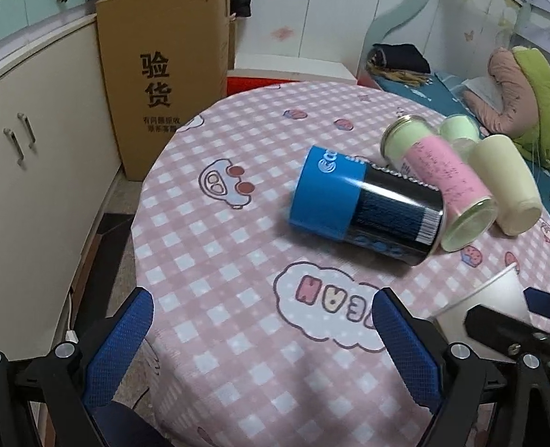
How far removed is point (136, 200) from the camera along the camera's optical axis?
117.6cm

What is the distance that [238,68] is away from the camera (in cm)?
124.6

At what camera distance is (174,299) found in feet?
0.60

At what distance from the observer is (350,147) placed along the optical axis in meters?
0.33

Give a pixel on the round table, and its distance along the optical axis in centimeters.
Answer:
[215,283], 19.6 centimeters

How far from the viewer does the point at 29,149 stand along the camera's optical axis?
1.718ft

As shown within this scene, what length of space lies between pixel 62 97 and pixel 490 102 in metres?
1.92

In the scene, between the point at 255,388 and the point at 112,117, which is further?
the point at 112,117

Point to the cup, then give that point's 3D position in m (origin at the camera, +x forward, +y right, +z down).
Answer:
(488, 297), at (0.136, 0.130, 0.046)

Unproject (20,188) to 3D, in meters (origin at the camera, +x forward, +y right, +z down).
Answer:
(0.508, -0.631, -0.078)

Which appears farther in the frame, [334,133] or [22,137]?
[22,137]

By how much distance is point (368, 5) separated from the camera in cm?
123.3

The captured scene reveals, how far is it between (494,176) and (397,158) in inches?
5.01

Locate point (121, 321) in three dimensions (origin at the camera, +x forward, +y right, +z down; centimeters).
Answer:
(8.5, -5.2, 3.4)

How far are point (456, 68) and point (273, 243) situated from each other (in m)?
2.07

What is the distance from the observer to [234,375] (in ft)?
0.51

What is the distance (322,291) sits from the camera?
202 mm

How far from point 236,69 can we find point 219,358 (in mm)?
1368

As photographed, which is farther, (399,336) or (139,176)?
(139,176)
